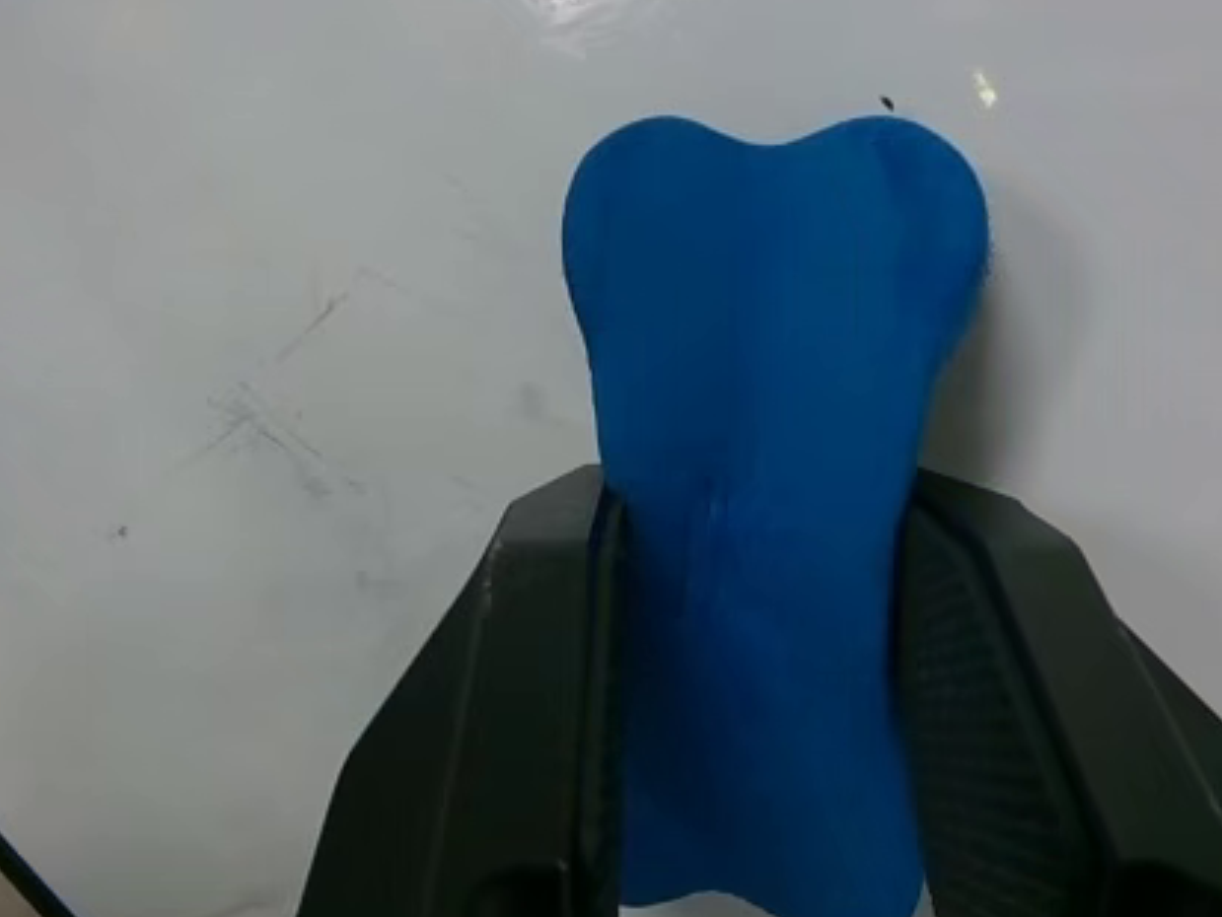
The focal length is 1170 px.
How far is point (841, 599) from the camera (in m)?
0.086
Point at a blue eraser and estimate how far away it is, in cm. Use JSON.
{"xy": [773, 294], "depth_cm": 8.6}
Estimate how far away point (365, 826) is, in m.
0.063
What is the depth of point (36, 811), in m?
0.146
